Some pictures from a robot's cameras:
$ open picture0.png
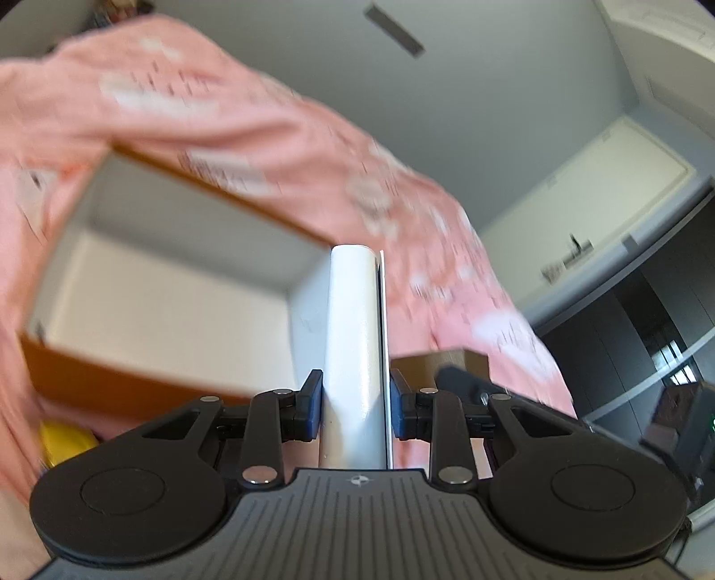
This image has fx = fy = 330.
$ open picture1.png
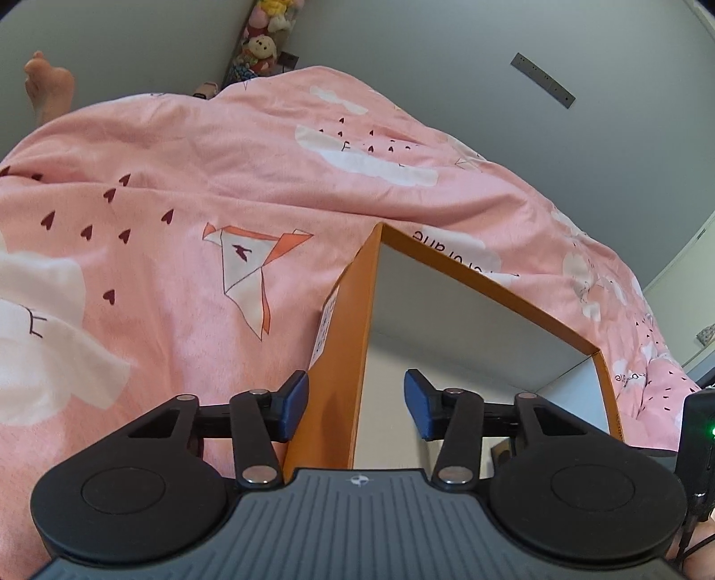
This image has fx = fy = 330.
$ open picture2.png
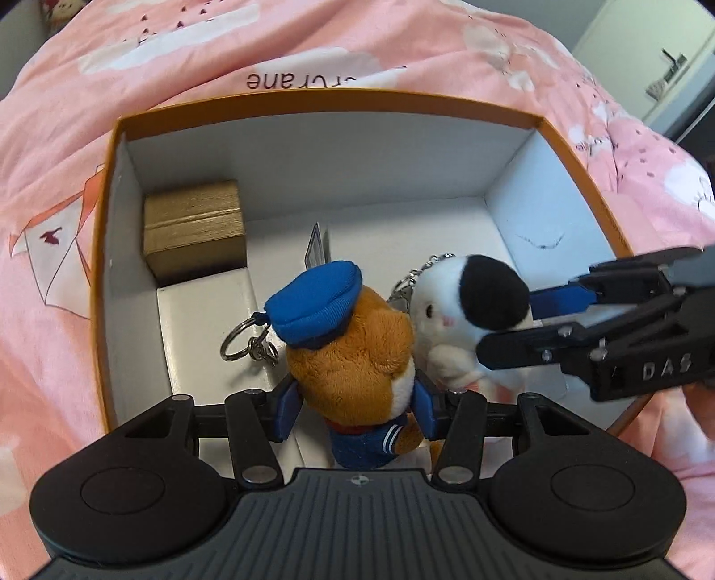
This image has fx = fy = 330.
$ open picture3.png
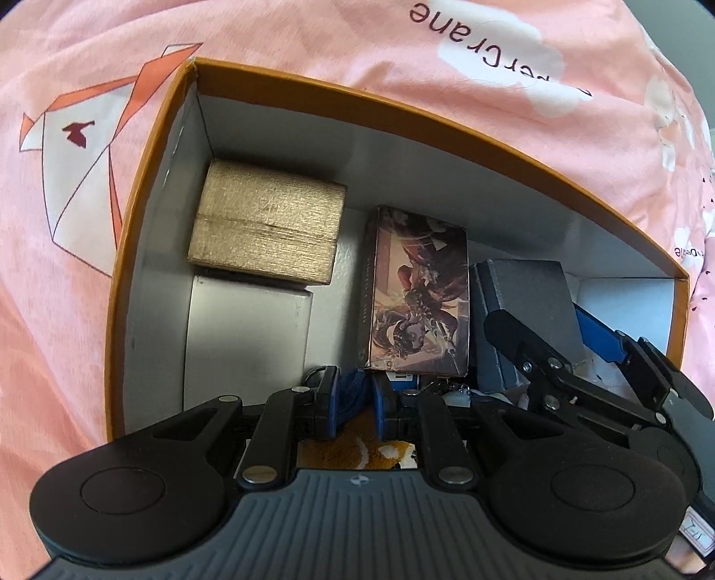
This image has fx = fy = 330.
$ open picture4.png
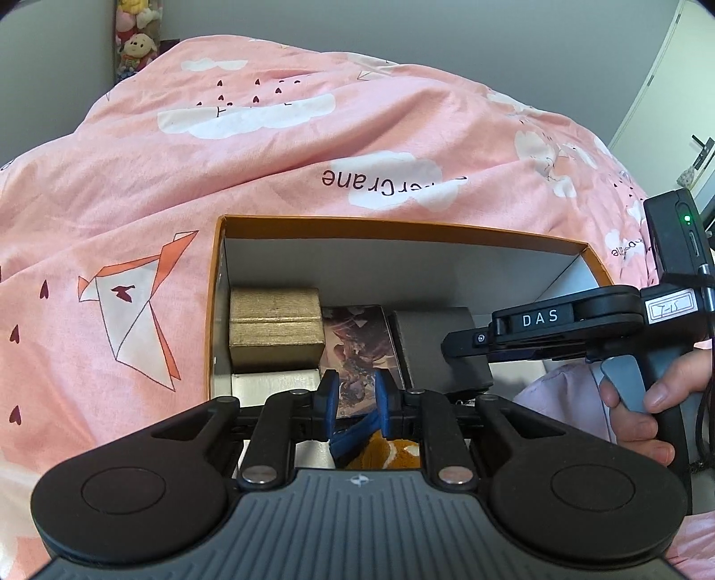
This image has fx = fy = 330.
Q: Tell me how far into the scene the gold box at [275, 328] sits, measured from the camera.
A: 19.4 centimetres
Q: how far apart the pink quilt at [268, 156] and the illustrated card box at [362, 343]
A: 20.2 centimetres
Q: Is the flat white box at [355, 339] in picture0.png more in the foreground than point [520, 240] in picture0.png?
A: Yes
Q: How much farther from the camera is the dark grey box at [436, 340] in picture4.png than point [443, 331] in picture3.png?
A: 7.7 centimetres
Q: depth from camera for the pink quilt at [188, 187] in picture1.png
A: 29.0 centimetres
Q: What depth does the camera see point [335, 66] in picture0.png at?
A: 160.3 centimetres
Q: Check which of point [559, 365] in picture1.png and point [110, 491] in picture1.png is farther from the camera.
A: Point [559, 365] in picture1.png
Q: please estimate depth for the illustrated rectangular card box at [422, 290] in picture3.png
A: 17.3 centimetres
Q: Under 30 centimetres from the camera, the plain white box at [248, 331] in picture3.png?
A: Yes
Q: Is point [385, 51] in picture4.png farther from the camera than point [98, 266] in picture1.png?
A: Yes
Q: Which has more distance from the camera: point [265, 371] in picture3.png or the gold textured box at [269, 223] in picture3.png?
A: Point [265, 371] in picture3.png
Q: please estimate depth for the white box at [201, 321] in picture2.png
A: 17.6 centimetres
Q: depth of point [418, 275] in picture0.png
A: 78.7 centimetres
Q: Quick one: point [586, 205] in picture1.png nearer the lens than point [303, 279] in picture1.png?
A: No
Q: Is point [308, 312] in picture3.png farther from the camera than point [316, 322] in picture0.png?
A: No
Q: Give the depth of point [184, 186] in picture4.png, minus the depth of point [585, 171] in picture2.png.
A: 5.9 centimetres
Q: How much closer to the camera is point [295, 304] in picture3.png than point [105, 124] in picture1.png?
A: 8.2 centimetres
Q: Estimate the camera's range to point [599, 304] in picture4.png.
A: 12.8 centimetres
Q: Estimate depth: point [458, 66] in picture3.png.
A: 19.0 centimetres
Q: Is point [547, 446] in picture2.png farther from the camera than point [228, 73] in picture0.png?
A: No
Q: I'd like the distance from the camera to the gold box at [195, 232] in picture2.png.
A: 16.2 centimetres
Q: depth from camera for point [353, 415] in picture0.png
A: 12.8 centimetres
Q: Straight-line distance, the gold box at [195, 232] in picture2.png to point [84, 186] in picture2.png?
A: 13.5 centimetres
